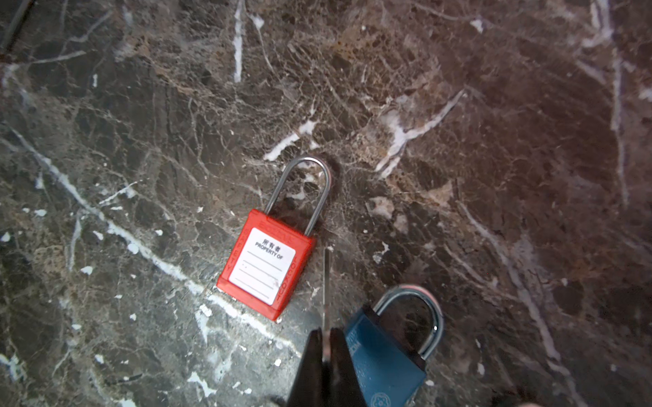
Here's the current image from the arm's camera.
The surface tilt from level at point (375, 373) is 0°.
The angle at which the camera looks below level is 82°.
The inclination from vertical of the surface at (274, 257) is 90°.
